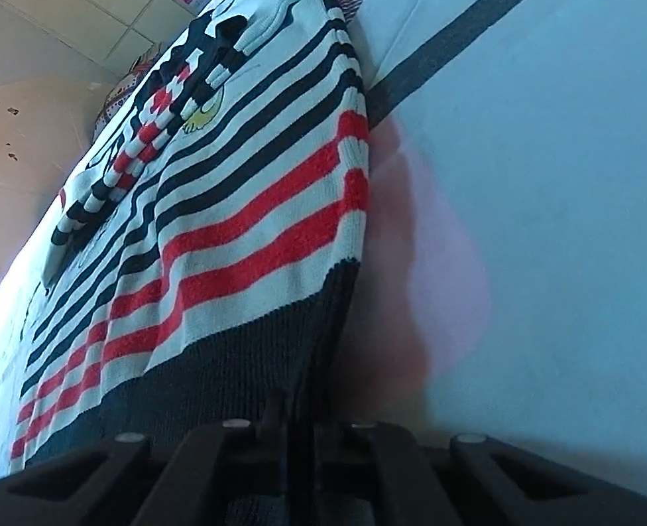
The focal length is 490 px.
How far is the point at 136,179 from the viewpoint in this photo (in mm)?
425

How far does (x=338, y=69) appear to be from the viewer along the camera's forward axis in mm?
242

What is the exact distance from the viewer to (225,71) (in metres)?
0.36

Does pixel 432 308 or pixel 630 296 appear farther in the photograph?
pixel 432 308

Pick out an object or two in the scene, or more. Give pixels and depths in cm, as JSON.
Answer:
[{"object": "round headboard", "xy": [1, 169], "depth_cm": 157.2}]

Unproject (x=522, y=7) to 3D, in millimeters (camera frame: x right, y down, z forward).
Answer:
(80, -103, 168)

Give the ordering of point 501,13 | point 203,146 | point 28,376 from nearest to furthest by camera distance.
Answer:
1. point 501,13
2. point 203,146
3. point 28,376

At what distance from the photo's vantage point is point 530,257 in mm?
121

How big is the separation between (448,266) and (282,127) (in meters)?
0.15

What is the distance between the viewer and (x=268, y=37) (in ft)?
1.11

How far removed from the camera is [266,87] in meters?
0.30

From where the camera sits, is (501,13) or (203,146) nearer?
(501,13)

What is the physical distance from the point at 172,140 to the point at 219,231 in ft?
0.57

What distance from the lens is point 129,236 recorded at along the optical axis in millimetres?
358

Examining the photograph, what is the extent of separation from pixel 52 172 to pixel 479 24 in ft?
6.54

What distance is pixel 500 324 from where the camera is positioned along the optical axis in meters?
0.12

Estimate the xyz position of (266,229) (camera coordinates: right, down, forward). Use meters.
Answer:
(-0.026, -0.015, 0.222)

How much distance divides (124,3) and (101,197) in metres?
2.60
